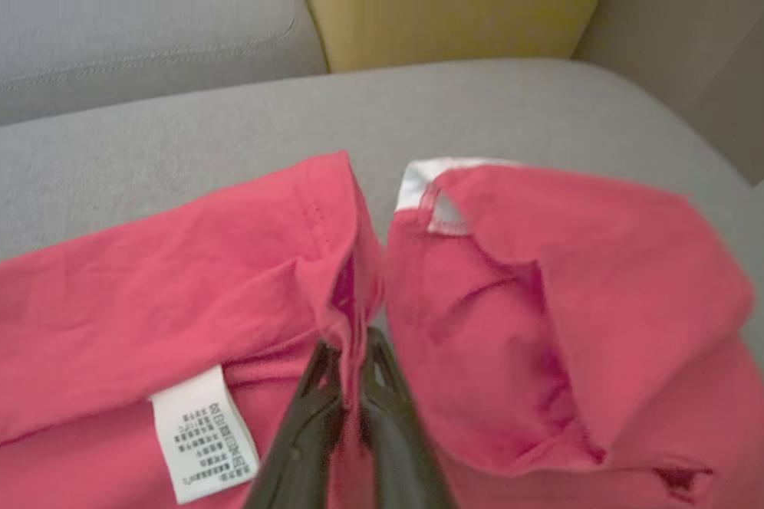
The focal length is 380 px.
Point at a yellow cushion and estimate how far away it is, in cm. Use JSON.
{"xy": [380, 33], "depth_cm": 40.6}
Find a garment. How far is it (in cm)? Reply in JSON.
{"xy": [571, 293], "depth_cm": 14.2}
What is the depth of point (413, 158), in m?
0.255
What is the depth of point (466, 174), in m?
0.164
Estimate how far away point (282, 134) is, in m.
0.266
